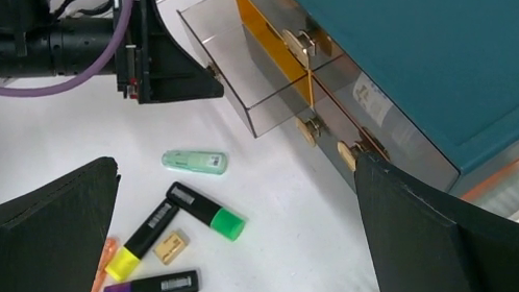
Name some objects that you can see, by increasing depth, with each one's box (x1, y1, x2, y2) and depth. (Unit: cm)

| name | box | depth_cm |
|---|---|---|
| transparent drawer box | [314, 55, 459, 191] | 33.1 |
| yellow black marker | [105, 199, 179, 282] | 46.5 |
| small wooden block | [153, 232, 188, 265] | 46.7 |
| green black marker | [167, 182, 245, 241] | 46.9 |
| transparent drawer box | [297, 110, 361, 192] | 46.9 |

